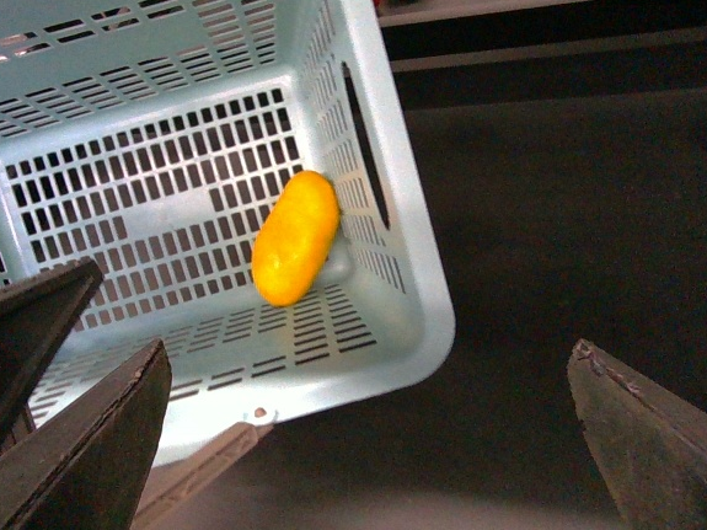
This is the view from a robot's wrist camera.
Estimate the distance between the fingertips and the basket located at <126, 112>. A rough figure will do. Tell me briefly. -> Estimated at 427 mm.
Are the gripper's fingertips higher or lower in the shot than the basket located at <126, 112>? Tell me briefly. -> In the shot, the gripper's fingertips appear lower than the basket located at <126, 112>.
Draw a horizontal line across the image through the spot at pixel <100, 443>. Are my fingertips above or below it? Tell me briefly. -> The fingertips appear above the spot at pixel <100, 443> in the image.
